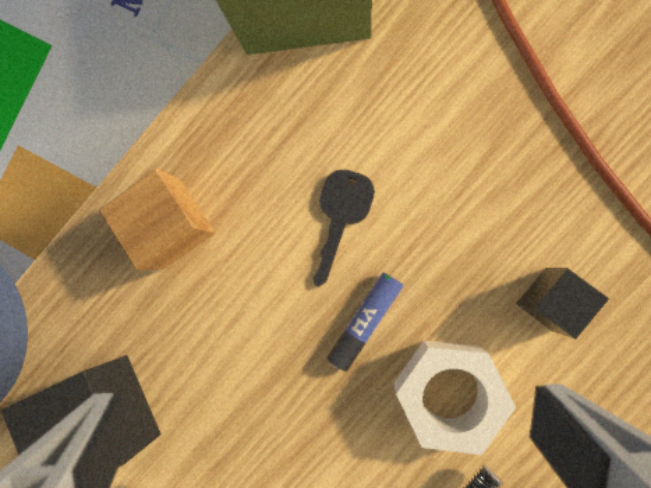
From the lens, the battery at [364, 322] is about 22cm away.
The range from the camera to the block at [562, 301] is 21cm.
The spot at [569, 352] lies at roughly 23cm from the camera.
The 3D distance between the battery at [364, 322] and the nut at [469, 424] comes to 6cm.
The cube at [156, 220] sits 21cm from the camera.
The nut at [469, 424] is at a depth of 22cm.
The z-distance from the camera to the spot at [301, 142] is 24cm.
